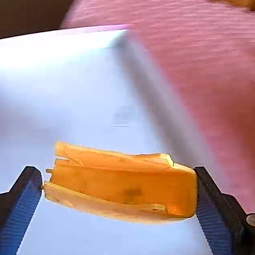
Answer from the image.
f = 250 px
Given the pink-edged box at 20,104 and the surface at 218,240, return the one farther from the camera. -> the pink-edged box at 20,104
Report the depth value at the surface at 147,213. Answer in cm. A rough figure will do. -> ~11 cm
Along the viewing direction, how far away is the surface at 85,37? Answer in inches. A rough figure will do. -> ~10 in
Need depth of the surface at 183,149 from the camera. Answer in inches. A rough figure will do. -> ~8 in
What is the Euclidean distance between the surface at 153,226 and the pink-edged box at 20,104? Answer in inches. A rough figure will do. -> ~6 in
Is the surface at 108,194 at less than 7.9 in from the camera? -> yes
